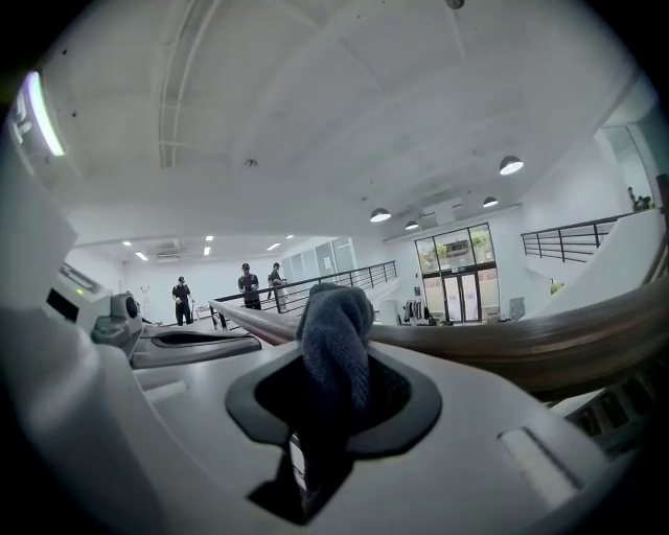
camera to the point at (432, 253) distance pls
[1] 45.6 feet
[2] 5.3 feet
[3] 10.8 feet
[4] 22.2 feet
[4] 22.2 feet

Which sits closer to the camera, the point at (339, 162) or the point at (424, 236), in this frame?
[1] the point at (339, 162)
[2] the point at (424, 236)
[1] the point at (339, 162)

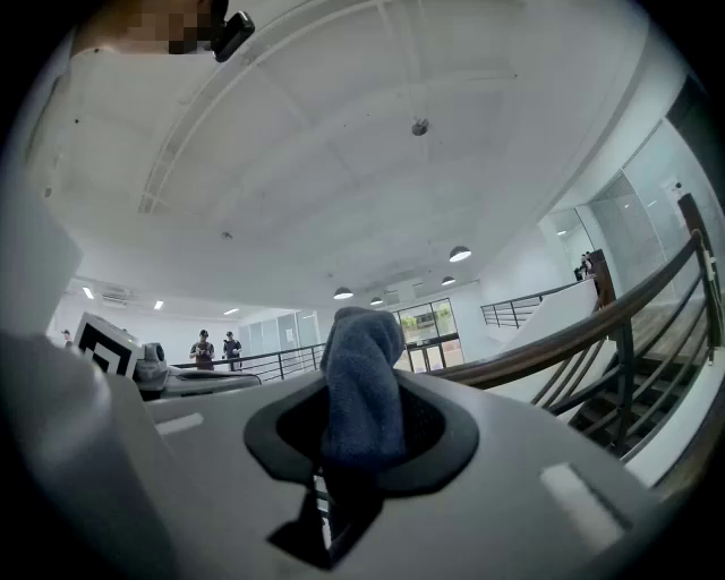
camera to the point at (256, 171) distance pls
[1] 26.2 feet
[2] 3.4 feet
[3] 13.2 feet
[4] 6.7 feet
[4] 6.7 feet

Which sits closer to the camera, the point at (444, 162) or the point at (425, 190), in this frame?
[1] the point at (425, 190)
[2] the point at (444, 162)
[2] the point at (444, 162)

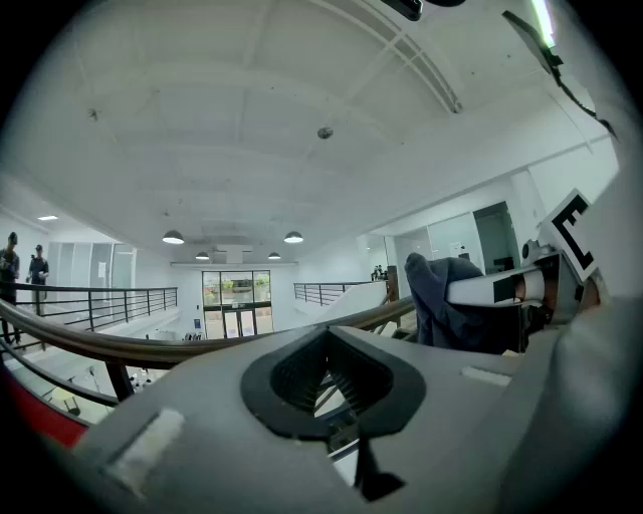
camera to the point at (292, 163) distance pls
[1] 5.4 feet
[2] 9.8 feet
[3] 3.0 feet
[2] 9.8 feet

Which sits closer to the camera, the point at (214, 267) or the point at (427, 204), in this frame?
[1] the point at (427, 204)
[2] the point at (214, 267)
[1] the point at (427, 204)

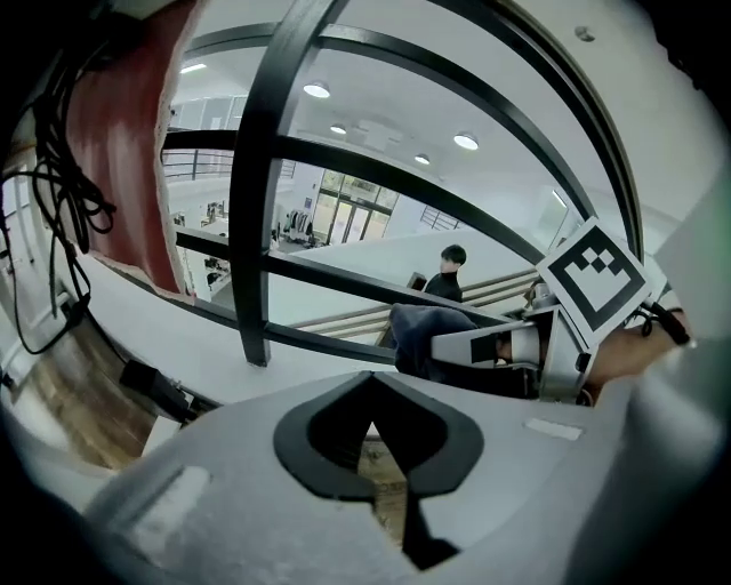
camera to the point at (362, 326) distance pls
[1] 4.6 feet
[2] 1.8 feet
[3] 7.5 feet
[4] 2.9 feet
[3] 7.5 feet

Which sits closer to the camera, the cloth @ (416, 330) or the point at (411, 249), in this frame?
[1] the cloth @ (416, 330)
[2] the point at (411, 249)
[1] the cloth @ (416, 330)

